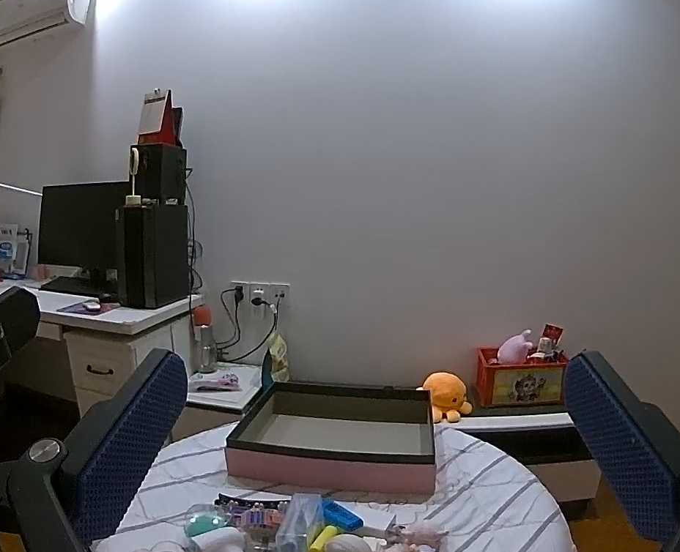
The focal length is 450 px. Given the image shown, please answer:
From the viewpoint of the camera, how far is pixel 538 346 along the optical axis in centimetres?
156.1

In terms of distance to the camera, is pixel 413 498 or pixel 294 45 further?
pixel 294 45

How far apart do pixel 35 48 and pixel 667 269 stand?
3.306 m

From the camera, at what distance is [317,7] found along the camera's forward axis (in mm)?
1598

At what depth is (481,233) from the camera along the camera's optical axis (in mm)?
1611

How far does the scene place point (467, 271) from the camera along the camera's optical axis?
1634 millimetres

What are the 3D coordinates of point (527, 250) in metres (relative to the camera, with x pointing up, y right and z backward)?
(0.085, 0.702, -1.592)

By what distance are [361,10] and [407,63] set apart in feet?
0.988

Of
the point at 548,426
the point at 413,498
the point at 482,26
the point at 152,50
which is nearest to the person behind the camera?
the point at 413,498

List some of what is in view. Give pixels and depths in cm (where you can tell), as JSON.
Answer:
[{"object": "orange plush", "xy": [448, 392], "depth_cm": 139.8}, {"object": "striped cloth", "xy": [497, 545], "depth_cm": 40.5}, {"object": "pink box", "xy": [328, 471], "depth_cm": 54.6}, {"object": "clear case", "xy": [297, 530]}]

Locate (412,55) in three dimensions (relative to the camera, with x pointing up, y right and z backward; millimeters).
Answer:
(841, 270, -1568)

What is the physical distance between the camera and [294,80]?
164.7 cm

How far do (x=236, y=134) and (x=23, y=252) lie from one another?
131.7cm

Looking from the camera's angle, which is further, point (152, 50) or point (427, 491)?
point (152, 50)

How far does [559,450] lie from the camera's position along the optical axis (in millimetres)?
1279

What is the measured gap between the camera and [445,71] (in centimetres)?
155.7

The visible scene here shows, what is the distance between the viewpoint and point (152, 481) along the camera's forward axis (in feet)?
1.713

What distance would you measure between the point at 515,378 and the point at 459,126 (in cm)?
93.6
